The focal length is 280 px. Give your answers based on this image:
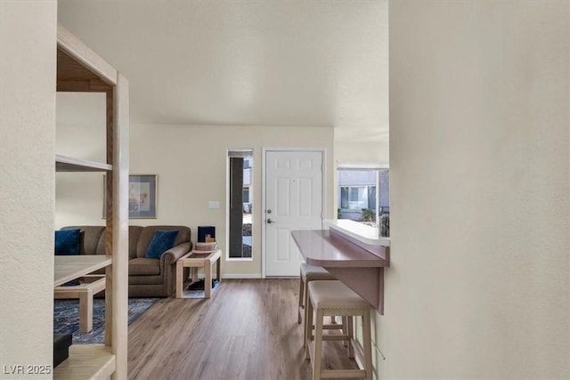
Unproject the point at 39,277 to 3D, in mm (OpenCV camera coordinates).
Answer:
(-524, 186, 600)

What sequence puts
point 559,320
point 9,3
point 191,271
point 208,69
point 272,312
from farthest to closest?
point 191,271 → point 272,312 → point 208,69 → point 559,320 → point 9,3

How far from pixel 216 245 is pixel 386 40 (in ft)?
11.4

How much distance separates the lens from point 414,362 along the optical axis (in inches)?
49.8

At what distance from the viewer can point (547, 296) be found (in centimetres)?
63

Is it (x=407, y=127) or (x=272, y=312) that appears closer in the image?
(x=407, y=127)

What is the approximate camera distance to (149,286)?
143 inches

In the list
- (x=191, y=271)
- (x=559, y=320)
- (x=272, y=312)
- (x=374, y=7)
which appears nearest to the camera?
(x=559, y=320)

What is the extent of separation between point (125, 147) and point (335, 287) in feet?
5.19

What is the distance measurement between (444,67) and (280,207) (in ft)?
11.8

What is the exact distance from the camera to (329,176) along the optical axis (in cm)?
447

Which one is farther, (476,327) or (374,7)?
(374,7)

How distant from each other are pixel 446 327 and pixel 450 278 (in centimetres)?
18

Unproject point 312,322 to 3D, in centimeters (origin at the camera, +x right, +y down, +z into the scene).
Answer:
(23, 114, 241)

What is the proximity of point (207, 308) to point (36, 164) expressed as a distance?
10.2ft

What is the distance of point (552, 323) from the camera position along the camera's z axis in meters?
0.62

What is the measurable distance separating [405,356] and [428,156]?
0.97 metres

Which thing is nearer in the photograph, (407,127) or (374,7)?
(407,127)

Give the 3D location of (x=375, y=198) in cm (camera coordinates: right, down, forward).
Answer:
(215, 19, 669)

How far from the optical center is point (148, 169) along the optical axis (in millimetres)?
4449

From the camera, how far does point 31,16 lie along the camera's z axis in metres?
0.58

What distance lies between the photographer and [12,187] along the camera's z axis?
20.7 inches

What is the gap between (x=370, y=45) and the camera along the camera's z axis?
2129 mm
